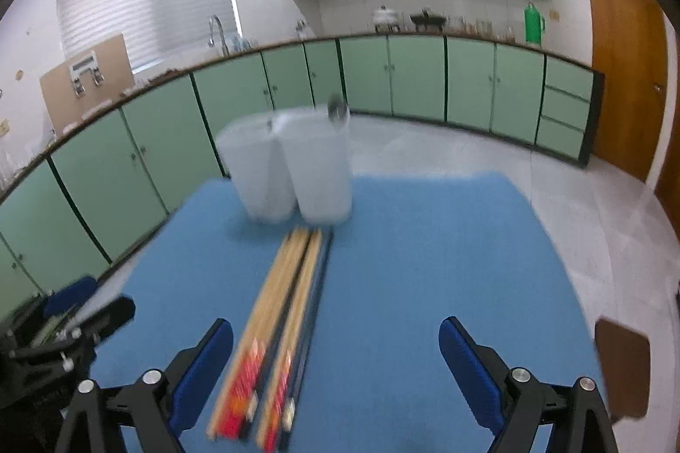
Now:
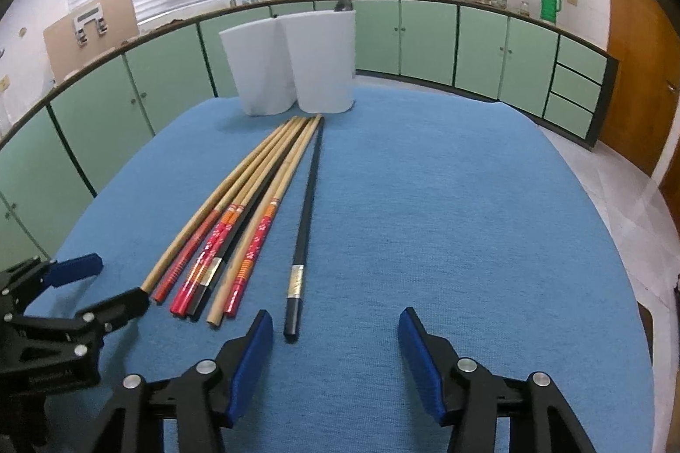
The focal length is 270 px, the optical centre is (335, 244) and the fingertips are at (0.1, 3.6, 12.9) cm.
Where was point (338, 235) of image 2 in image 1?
[352, 359]
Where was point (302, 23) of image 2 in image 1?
[298, 145]
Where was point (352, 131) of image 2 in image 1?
[355, 245]
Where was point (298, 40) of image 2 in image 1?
[296, 160]
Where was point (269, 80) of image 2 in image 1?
[270, 193]
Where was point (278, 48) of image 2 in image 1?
[278, 163]
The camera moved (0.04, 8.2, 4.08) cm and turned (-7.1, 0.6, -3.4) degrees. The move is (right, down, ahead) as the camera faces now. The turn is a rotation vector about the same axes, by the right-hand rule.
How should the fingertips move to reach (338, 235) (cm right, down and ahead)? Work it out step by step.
In image 1: (352, 359)
Lens distortion: too large to triangulate
Depth by eye ≈ 16.1 cm
Right of the camera = (x − centre x) × depth ÷ focal length = (338 − 335) × 16.1 ÷ 270 = 0.2 cm
Down from the camera = (y − centre y) × depth ÷ focal length = (235 − 244) × 16.1 ÷ 270 = -0.5 cm
From the fingertips = (right, down, depth) − fingertips = (0.2, -0.5, 16.1) − (0.1, 3.6, 12.9) = (0.1, -4.1, 3.2) cm
Is that point where the fingertips would close? no
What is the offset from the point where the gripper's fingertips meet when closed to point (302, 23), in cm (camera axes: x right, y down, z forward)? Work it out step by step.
In image 1: (298, 145)
Lens distortion: too large to triangulate
Depth by eye ≈ 19.3 cm
Right of the camera ≈ -3.2 cm
Down from the camera ≈ -21.3 cm
From the fingertips = (right, down, depth) − fingertips = (-3.2, -21.3, 19.3) − (0.1, 3.6, 12.9) = (-3.3, -24.9, 6.4) cm
Is that point where the fingertips would close? no
